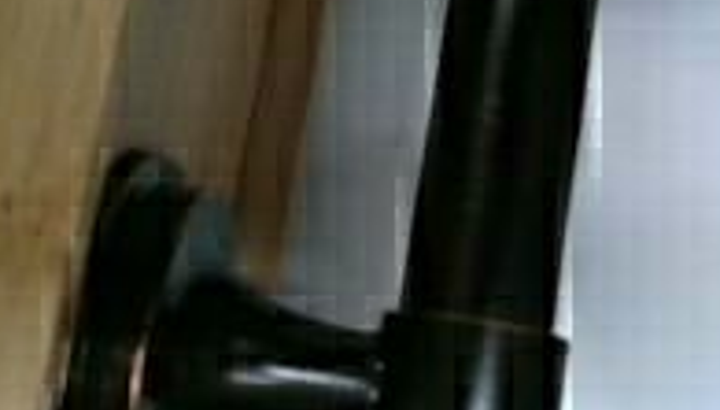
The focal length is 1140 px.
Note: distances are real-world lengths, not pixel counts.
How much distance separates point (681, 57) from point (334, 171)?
85 mm

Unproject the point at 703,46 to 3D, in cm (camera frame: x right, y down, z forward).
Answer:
(8.0, -3.7, 25.9)

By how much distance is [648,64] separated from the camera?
25.9 cm

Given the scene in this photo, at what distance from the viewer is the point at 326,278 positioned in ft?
0.809

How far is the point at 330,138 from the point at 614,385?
8.3 centimetres

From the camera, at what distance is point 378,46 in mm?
257

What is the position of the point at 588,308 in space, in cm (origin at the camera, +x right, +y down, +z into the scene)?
(5.0, 2.3, 24.8)

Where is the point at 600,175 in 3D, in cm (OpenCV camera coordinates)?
(5.4, -0.7, 25.4)

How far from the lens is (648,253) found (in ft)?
0.821

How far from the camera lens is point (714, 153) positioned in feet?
0.835

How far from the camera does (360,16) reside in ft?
0.849

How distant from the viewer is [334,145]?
25.3 cm

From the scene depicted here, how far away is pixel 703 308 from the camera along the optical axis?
24.7 cm

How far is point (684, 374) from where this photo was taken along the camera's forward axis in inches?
9.62
